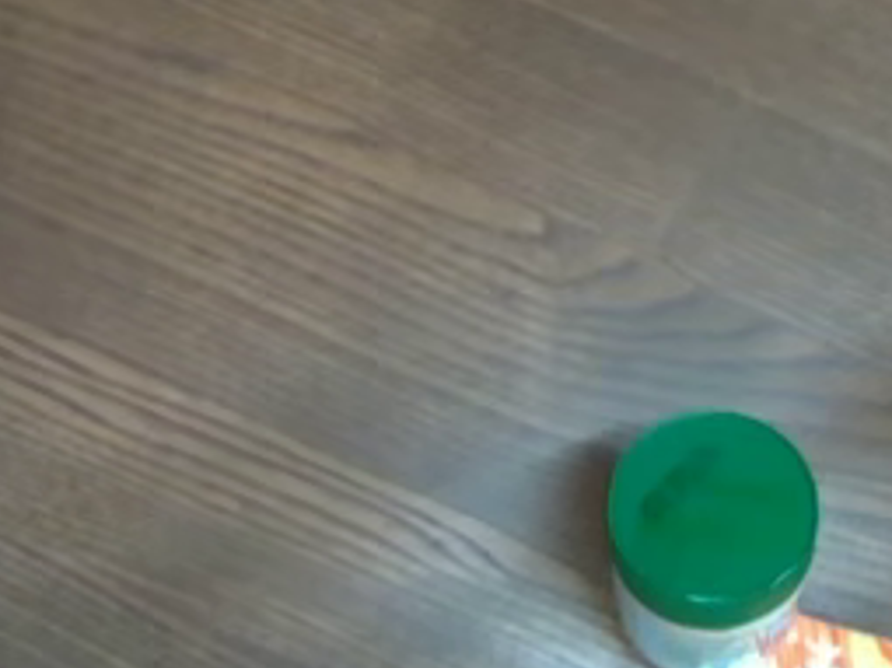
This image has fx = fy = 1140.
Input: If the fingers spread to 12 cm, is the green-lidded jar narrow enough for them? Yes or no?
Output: yes
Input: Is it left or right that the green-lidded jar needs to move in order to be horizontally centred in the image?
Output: left
